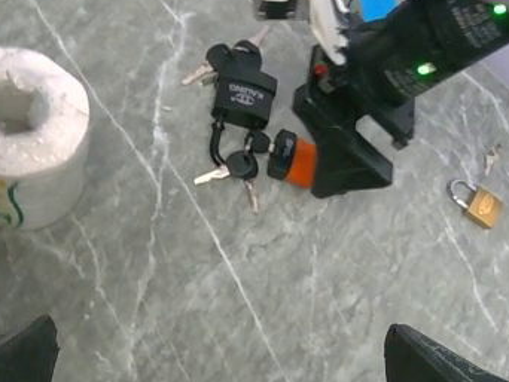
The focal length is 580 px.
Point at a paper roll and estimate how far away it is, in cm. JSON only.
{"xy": [11, 113], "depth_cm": 38.8}
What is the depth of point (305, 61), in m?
0.599
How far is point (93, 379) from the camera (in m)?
0.432
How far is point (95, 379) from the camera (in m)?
0.433
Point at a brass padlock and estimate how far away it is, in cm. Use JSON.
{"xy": [484, 207], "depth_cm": 59.1}
